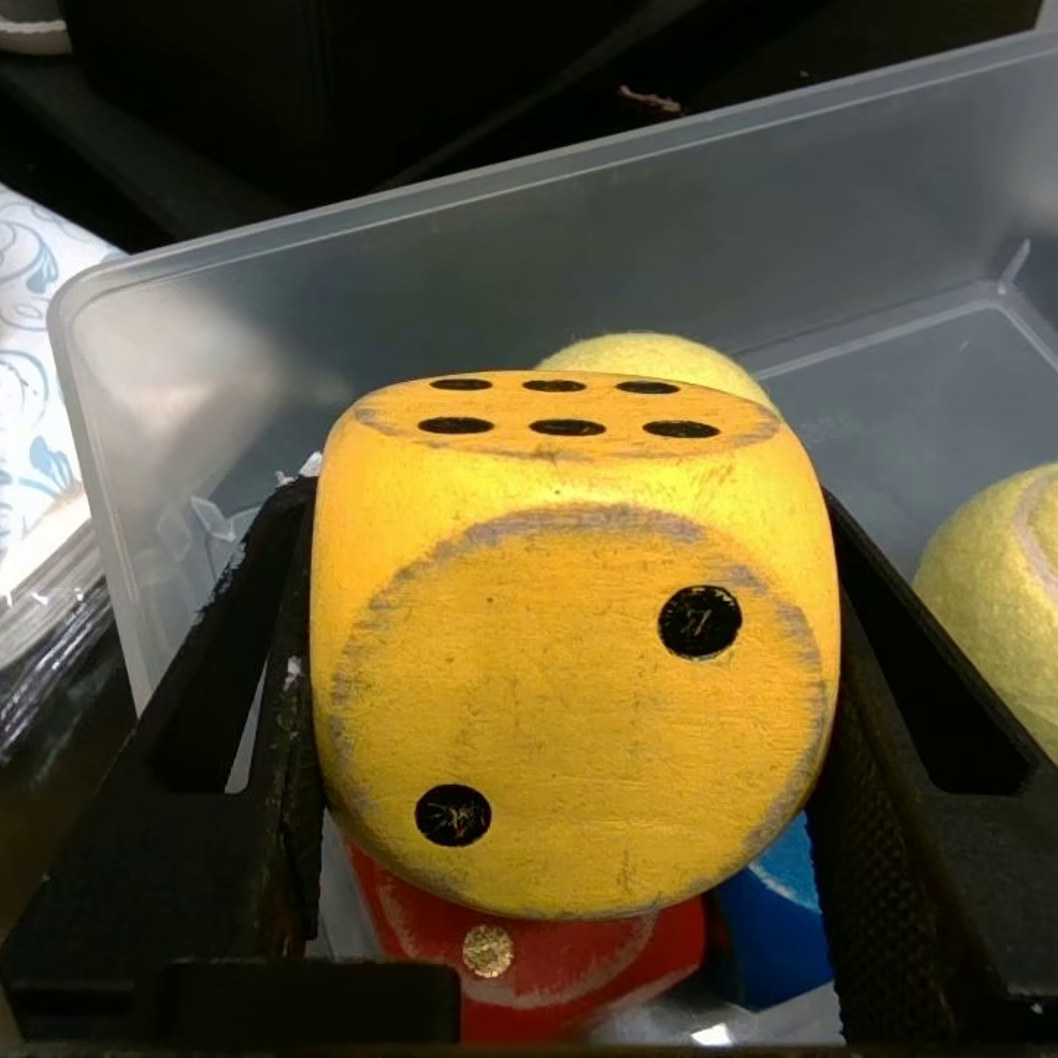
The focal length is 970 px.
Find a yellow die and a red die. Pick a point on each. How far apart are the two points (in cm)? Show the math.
Yellow die: at (573, 578), depth ≈ 8.4 cm
Red die: at (547, 972), depth ≈ 13.3 cm
Difference in the image plane ≈ 5.6 cm
Depth difference = 13.3 − 8.4 = 4.9 cm
Straight-line distance = √(difference in the image plane² + depth difference²) = √(5.6² + 4.9²) = 7.4 cm
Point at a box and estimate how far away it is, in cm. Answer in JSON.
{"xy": [1036, 244], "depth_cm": 23.3}
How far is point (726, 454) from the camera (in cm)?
8.9
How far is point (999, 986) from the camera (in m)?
0.067
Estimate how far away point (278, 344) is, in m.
0.190
